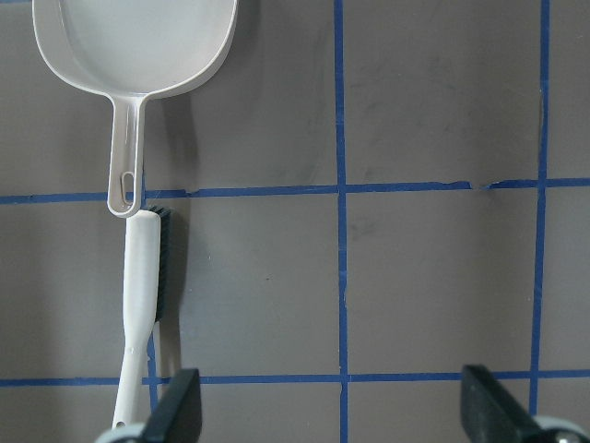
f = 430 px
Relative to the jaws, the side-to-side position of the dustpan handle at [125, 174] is 0.198 metres to the left.
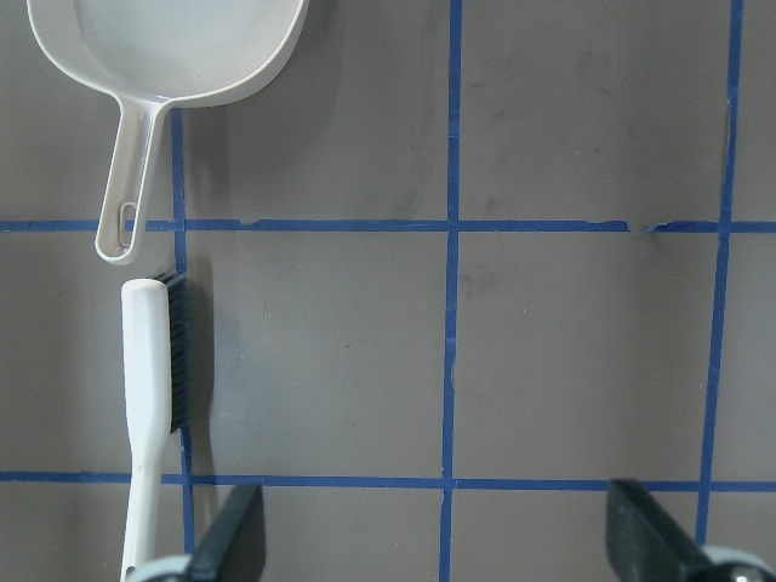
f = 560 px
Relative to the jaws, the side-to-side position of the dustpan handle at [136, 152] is 0.217 metres to the left.
